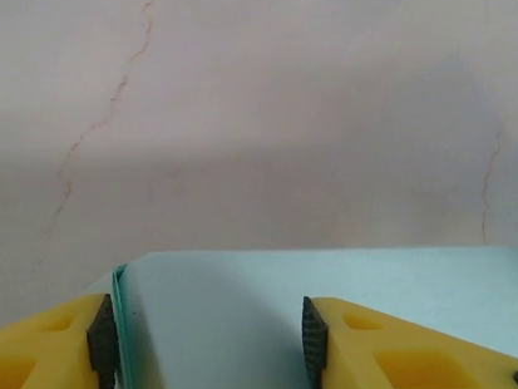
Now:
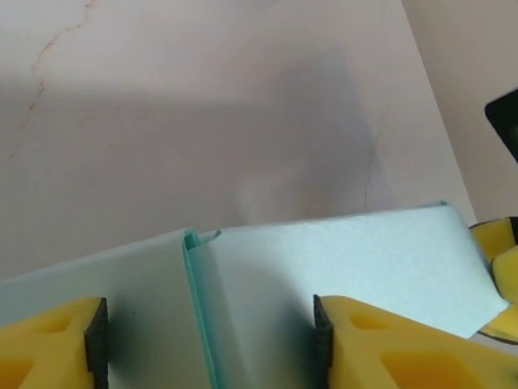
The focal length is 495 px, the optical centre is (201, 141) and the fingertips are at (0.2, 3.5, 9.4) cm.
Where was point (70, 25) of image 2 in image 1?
[96, 123]
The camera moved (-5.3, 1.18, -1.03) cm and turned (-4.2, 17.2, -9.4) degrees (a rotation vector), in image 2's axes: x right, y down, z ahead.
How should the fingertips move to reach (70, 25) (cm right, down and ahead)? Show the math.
In image 1: (96, 123)
Lens distortion: small
Without the rotation = (96, 123) rotated by (4.2, -17.2, 9.4) degrees = (-68, 50)
Disparity in x = -68 - 70 = -138 px
Pixels from centre = -68 - 201 = -269 px
Depth = (focal length * move right - pixels from centre * move ahead) / disparity = (495 * (-5.3) - (-269) * (-1.03)) / (-138) = (-2623.5 - 277.07) / (-138) = -2900.57 / (-138) = 21.0 cm
Right of the camera = (x - centre x) * depth / focal length = (70 - 201) * 21.0 / 495 = -5.6 cm
Down from the camera = (y - centre y) * depth / focal length = (25 - 141) * 21.0 / 495 = -4.9 cm
From the fingertips = (right, down, depth) - fingertips = (-5.6, -4.9, 21.0) - (0.2, 3.5, 9.4) = (-5.8, -8.4, 11.6) cm
Would closing now pinch that exact spot? no
